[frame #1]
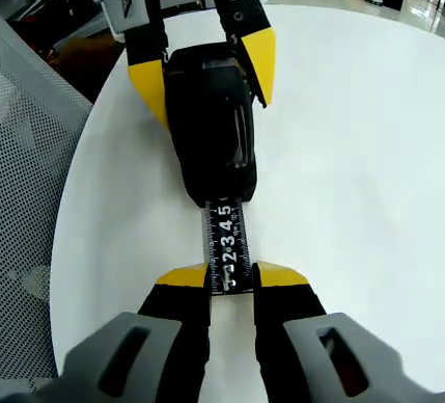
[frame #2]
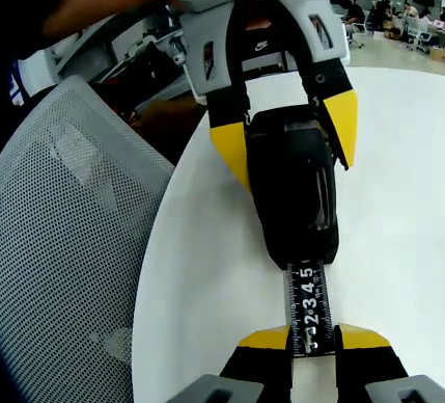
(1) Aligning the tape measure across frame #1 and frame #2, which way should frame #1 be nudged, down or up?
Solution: down
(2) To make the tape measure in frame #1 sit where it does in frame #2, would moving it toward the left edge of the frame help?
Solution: no
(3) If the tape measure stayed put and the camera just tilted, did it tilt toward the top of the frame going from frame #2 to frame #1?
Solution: no
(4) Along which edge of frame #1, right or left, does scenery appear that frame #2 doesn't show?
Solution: right
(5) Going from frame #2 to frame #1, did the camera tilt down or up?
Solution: down
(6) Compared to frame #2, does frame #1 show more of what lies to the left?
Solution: no
